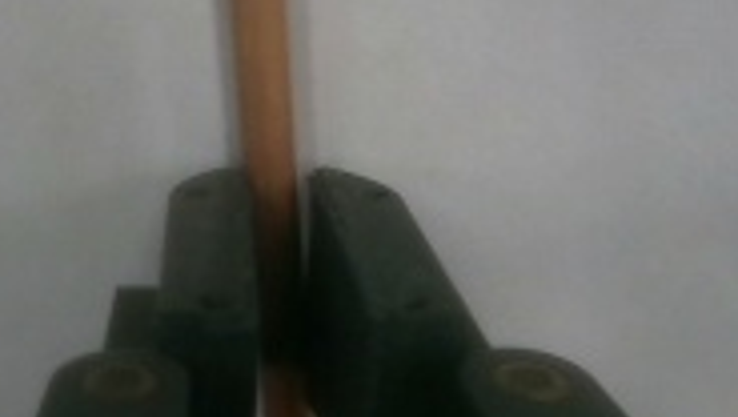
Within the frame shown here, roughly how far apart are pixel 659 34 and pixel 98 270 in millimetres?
75

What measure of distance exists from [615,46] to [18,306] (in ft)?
0.266

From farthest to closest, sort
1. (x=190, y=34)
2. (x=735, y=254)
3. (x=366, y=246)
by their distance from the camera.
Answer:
(x=735, y=254) > (x=190, y=34) > (x=366, y=246)

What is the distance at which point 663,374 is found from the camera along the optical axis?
0.408 ft

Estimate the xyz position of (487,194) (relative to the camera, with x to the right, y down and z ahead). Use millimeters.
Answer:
(14, -2, 114)

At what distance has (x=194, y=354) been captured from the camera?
0.219ft

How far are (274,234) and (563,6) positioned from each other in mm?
47

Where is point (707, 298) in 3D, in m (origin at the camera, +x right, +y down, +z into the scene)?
(0.043, 0.012, 0.124)

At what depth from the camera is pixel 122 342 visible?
0.071 meters

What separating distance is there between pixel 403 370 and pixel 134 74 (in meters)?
0.053

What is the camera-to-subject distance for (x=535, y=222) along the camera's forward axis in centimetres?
11.7

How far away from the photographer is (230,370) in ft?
0.221

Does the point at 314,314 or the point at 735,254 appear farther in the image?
the point at 735,254

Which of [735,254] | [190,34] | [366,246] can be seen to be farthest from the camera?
[735,254]

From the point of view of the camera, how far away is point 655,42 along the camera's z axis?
116mm

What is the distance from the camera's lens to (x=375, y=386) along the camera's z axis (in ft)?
0.229

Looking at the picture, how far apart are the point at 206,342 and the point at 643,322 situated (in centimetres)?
7.3

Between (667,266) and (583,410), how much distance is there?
0.201 feet

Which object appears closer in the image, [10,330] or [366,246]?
[366,246]

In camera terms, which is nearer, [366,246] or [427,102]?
[366,246]

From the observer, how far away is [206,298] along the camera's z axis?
0.070 metres

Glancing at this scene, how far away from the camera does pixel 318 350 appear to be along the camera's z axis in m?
0.086

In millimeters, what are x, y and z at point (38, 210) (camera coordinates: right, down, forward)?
(-41, 0, 102)
